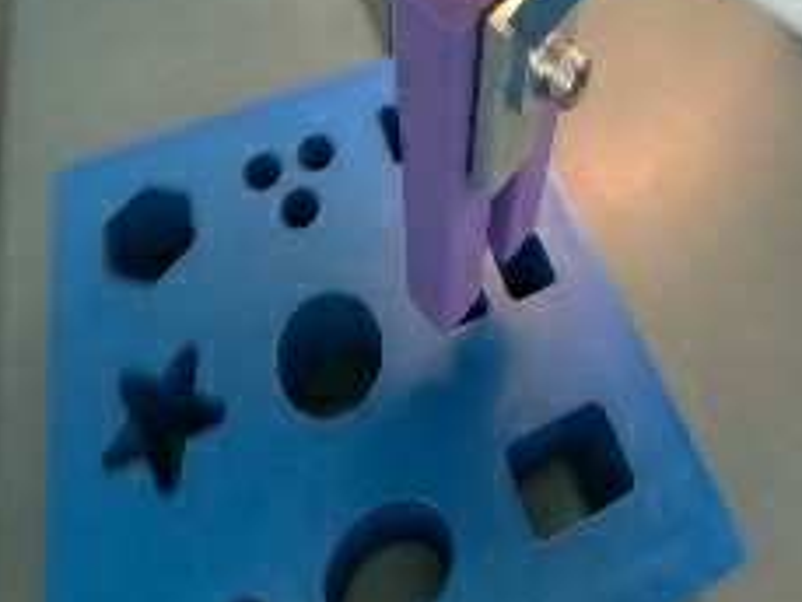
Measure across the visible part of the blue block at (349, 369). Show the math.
Real size ≈ 24.1 cm
Edge pixels: (54, 369), (656, 369)
Size in the image = 656 - 54 = 602 px
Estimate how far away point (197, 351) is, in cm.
22.3
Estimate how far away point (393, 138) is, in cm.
29.5
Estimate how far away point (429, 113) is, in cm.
13.2
